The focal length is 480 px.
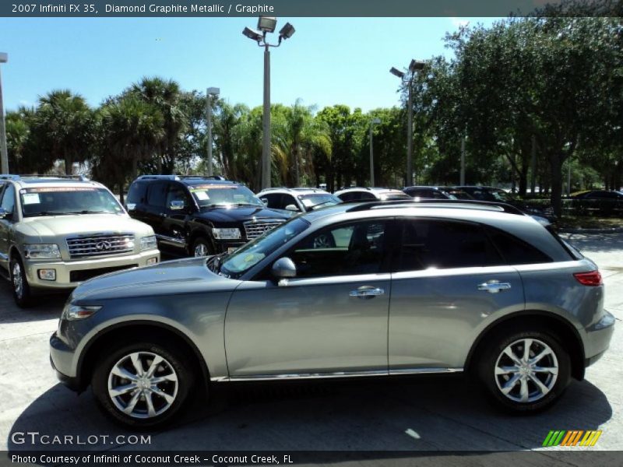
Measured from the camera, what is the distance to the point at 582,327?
3.60m

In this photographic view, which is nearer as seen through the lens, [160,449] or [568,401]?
[160,449]

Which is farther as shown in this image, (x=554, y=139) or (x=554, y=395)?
(x=554, y=139)

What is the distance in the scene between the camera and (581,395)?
13.2 feet

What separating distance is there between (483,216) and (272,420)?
2.30 m

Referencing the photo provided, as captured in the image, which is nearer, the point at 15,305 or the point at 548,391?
the point at 548,391

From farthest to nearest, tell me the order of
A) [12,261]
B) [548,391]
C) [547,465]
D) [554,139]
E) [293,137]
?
[293,137] > [554,139] > [12,261] > [548,391] > [547,465]

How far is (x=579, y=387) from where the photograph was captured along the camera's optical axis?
4.18 metres

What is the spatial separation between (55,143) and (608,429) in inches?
1300

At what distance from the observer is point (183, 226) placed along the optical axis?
9.59m

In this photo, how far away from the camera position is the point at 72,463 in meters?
3.12

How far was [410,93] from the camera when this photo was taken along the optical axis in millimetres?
21094

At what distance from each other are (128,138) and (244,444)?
28726mm

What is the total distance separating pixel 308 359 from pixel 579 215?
26.9m

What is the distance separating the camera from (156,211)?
10.5m

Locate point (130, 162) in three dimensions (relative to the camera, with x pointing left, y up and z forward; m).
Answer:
(11.91, 4.69, 31.41)

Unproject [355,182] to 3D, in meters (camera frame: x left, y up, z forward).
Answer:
(-4.50, 5.21, 48.81)

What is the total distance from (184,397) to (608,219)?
25984 mm

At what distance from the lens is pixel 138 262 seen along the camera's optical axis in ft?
23.4

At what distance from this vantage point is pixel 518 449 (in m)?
3.21

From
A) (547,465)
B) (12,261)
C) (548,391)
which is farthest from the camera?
(12,261)

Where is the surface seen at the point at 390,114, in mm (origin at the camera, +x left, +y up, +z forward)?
(-7139, 10725, 43125)

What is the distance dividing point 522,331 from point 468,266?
2.00 feet
